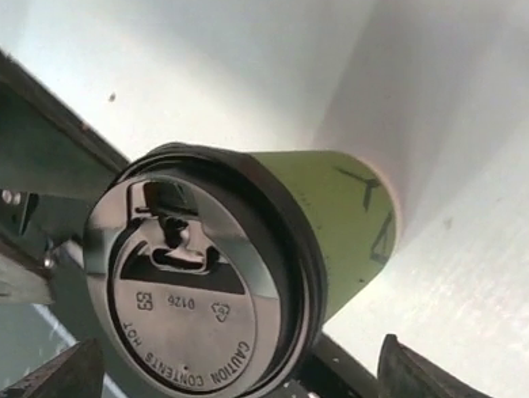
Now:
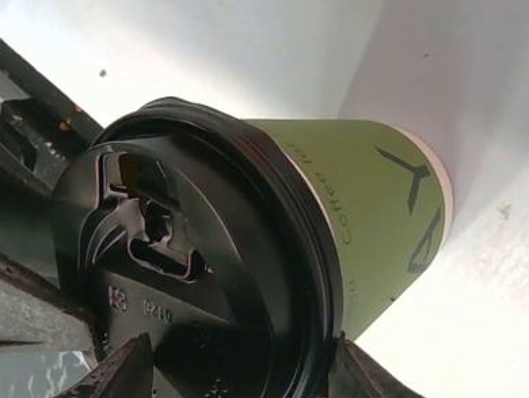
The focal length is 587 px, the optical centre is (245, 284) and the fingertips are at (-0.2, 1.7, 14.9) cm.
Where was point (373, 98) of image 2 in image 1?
[342, 131]
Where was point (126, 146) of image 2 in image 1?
[149, 176]
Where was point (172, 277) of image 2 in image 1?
[191, 273]
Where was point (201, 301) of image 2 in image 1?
[219, 286]
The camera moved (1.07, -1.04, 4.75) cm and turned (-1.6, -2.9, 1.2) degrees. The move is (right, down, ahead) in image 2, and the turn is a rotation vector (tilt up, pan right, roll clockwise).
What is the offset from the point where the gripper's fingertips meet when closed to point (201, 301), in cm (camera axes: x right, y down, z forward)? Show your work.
Match in image 1: (219, 286)
Lens distortion: small
Corrected for the turn = (219, 286) rotated by (1.6, 2.9, -1.2) degrees = (249, 270)
Disparity in x = 249 − 201 = 48 px
Pixels from centre = 249 − 245 = 4 px
Depth = (focal length × move right − pixels from centre × move ahead) ÷ disparity = (587 × 1.07 − 4 × 4.75) ÷ 48 = (628.09 − 19) ÷ 48 = 609.09 ÷ 48 = 12.7 cm
Right of the camera = (x − centre x) × depth ÷ focal length = (201 − 245) × 12.7 ÷ 587 = -1.0 cm
Down from the camera = (y − centre y) × depth ÷ focal length = (301 − 284) × 12.7 ÷ 587 = 0.4 cm
From the fingertips = (right, down, depth) − fingertips = (-1.0, 0.4, 12.7) − (-0.2, 1.7, 14.9) = (-0.8, -1.3, -2.2) cm
If I closed now, would that point be between the fingertips? no
